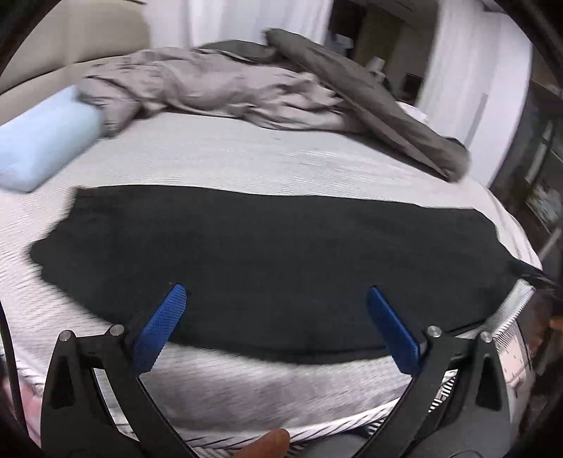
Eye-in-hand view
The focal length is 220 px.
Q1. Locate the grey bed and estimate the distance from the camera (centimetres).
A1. column 246, row 162, 48.0 cm

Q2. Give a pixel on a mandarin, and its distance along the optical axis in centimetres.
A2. Not in this picture.

